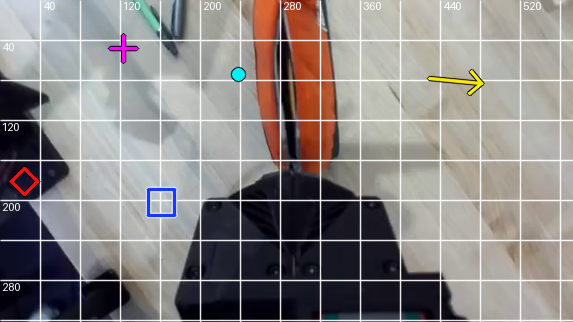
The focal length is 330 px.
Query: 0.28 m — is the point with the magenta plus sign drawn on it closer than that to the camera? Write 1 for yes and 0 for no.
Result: 0
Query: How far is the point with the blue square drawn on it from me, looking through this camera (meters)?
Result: 0.405 m
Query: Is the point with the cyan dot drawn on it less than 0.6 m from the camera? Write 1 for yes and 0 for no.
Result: 1
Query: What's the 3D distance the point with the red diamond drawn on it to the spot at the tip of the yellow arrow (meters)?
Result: 0.559 m
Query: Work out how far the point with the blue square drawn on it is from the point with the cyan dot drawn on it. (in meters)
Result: 0.183 m
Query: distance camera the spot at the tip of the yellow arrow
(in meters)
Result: 0.372 m
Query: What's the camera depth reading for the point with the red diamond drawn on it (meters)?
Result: 0.403 m
